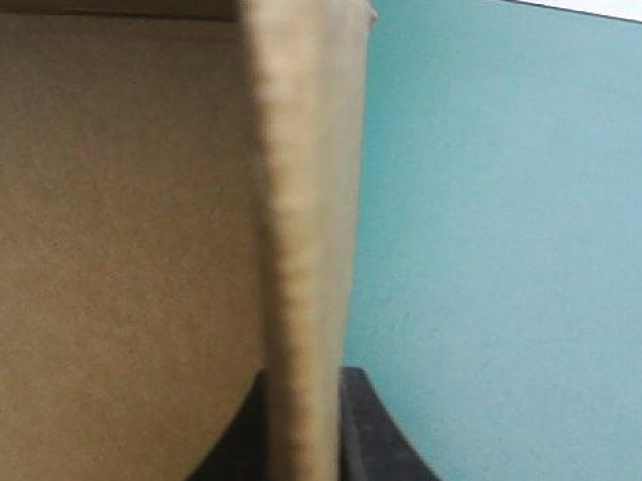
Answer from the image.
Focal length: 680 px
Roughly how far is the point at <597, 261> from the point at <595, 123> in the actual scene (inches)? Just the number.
3.4

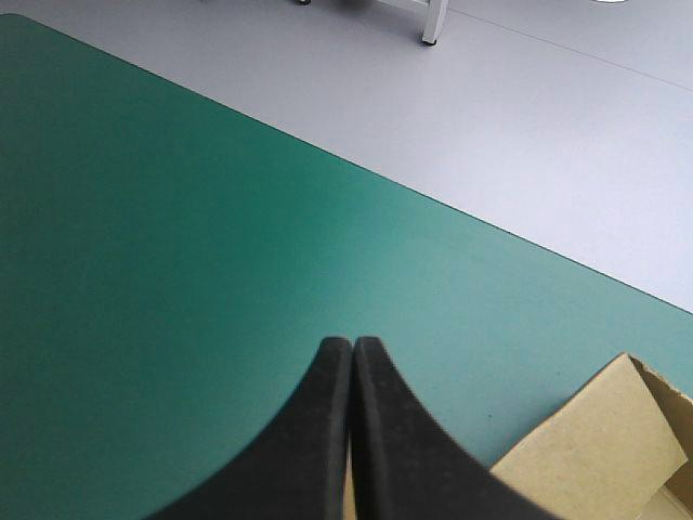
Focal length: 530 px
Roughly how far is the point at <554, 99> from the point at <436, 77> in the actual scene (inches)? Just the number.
9.8

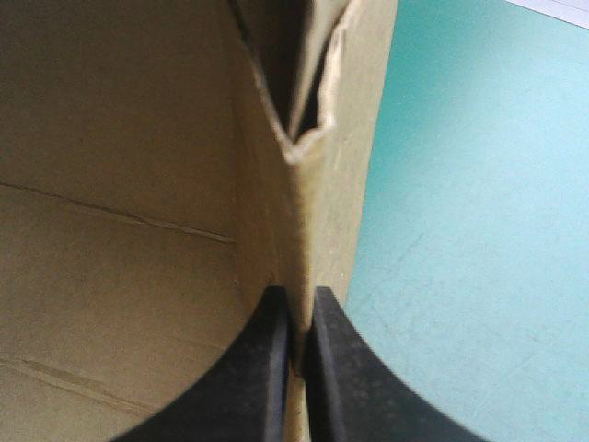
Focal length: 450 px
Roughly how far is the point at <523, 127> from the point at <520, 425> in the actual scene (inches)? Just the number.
8.2

